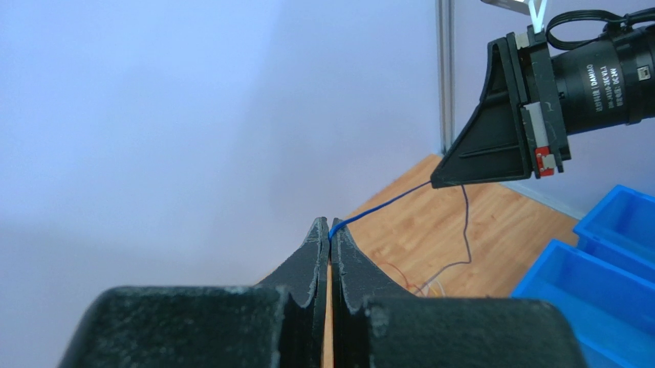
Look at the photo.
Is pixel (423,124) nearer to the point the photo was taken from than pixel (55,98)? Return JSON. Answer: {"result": false}
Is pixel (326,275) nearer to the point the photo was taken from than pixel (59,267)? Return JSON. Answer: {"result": true}
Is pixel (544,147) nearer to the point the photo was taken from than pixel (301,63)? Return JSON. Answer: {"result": true}
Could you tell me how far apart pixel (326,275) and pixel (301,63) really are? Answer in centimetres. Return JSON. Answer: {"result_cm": 59.8}
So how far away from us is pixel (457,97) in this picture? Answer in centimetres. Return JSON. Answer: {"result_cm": 89.9}
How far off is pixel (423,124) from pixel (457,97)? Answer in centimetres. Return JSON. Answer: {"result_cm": 11.4}
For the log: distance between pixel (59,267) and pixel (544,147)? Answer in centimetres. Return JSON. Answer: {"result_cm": 68.3}
